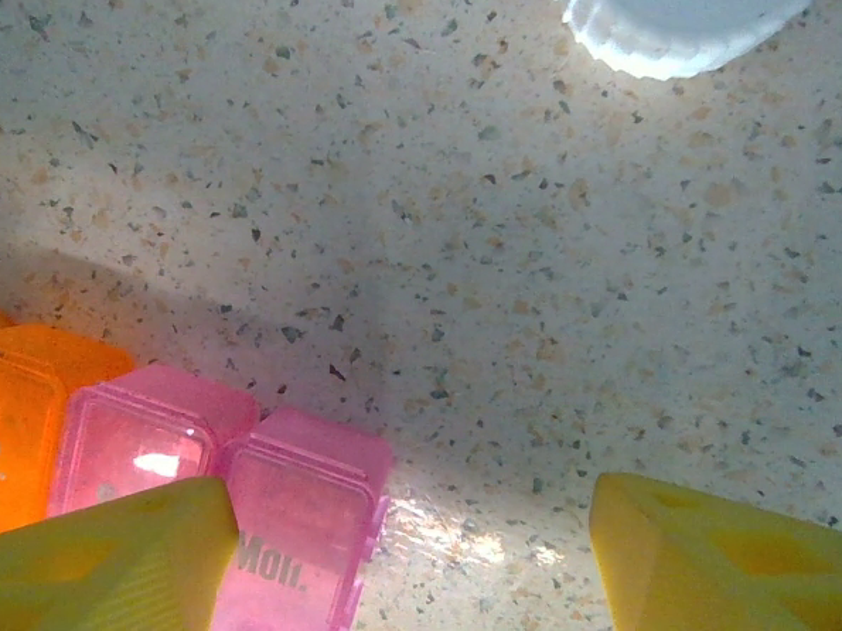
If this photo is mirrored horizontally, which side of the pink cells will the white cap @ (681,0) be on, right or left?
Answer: left
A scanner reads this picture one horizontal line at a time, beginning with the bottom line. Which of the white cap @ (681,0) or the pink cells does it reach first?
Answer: the pink cells
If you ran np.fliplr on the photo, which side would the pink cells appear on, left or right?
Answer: right
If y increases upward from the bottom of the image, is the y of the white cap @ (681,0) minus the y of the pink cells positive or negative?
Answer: positive
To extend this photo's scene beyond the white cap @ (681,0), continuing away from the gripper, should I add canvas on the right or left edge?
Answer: right
